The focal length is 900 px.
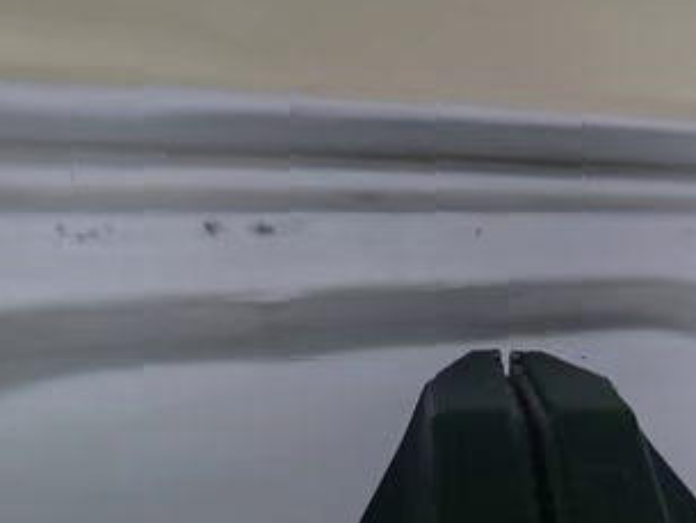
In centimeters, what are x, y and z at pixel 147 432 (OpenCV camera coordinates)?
(-2.0, 1.7, 9.2)

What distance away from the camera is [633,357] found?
113 mm

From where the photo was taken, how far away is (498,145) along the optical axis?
0.113 metres

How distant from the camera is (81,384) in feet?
0.300

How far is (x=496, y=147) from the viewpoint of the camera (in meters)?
0.113

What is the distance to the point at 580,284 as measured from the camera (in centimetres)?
11.3

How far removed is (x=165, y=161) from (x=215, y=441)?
0.101 feet

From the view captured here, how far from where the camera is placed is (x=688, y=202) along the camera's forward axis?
12.2 centimetres

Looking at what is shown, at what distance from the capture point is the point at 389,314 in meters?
0.103

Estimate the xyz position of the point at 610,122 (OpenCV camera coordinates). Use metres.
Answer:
(0.035, -0.019, 0.120)

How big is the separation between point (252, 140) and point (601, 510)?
0.057 meters

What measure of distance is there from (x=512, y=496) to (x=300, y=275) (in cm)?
4.1

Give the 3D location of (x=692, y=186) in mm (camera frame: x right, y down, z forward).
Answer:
(48, -11, 123)

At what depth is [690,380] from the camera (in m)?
0.114

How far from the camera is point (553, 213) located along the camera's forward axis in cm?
11.4

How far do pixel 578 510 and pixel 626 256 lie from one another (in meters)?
0.059

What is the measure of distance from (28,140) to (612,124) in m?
0.072
